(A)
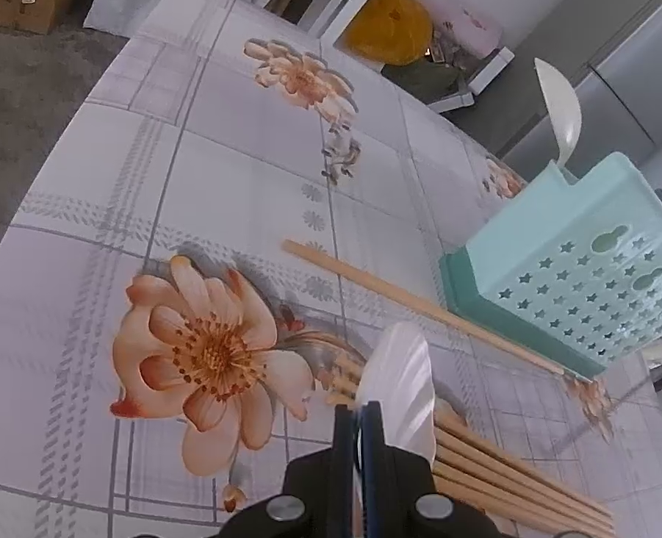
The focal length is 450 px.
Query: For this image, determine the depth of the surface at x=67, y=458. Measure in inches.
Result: It's roughly 4.4 inches from the lens.
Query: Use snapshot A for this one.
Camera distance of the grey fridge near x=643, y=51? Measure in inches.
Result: 53.0 inches or so.
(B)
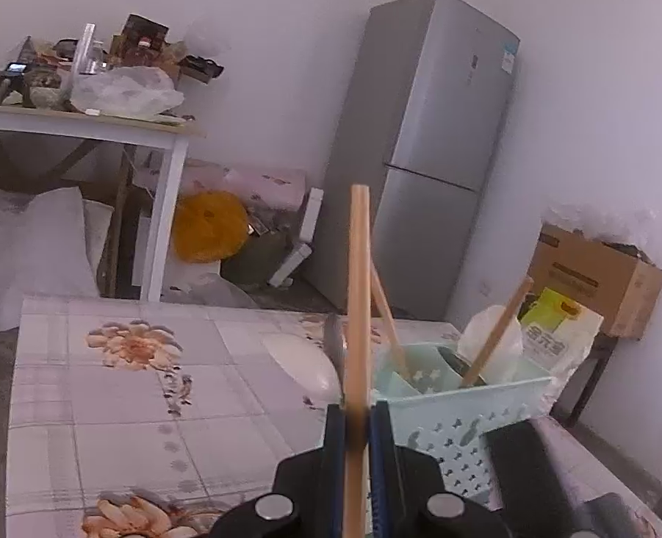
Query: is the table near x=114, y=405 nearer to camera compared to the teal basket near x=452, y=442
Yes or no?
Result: No.
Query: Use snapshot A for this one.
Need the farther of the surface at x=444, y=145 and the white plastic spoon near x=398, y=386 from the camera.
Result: The surface at x=444, y=145, by depth.
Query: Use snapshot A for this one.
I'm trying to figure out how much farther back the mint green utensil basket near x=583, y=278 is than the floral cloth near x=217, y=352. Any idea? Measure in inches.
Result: 3.0 inches more distance.
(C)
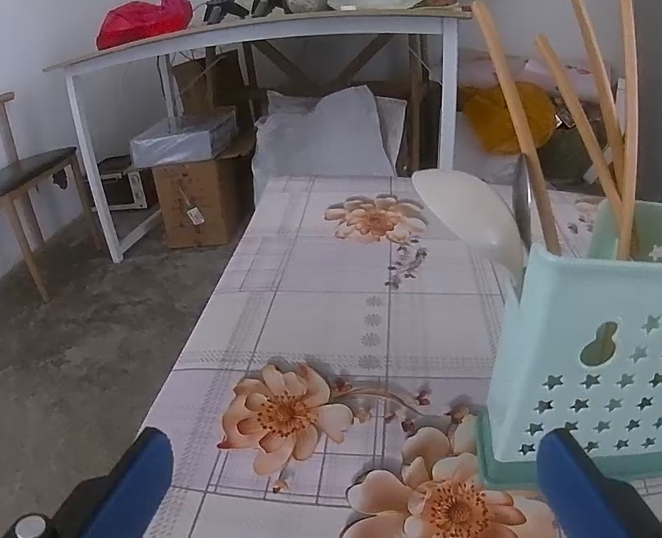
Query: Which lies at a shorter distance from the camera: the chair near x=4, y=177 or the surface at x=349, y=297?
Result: I'd say the surface at x=349, y=297.
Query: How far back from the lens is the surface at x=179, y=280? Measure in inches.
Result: Somewhere near 51.1 inches.
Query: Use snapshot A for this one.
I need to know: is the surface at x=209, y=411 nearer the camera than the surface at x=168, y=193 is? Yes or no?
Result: Yes.
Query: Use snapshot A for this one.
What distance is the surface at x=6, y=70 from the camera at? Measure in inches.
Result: Roughly 31.6 inches from the viewpoint.
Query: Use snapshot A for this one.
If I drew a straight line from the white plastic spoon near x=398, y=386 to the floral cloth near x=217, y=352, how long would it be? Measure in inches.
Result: 2.8 inches or so.
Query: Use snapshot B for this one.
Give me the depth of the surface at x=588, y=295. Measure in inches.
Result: About 54.2 inches from the camera.
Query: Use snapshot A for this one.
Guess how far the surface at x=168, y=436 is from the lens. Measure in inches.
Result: The depth is 5.3 inches.
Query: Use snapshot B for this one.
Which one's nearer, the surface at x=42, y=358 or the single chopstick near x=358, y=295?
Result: The single chopstick near x=358, y=295 is the nearer one.
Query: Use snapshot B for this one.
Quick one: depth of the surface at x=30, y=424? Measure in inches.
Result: The camera is 11.8 inches from the surface at x=30, y=424.
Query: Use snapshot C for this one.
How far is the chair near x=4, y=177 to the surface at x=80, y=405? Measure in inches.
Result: That's roughly 34.4 inches.
